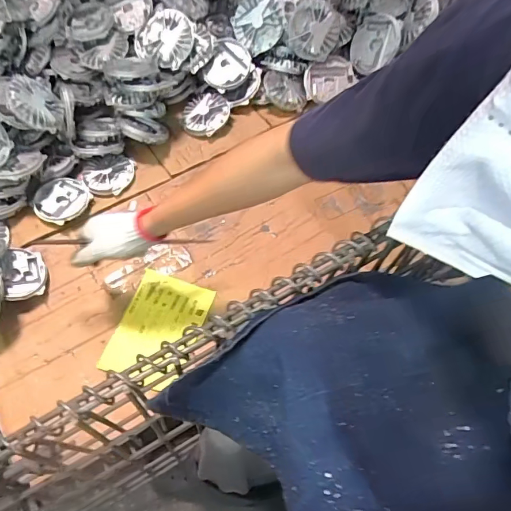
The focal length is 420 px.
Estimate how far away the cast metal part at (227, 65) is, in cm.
90.1
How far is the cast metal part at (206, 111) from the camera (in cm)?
90.3
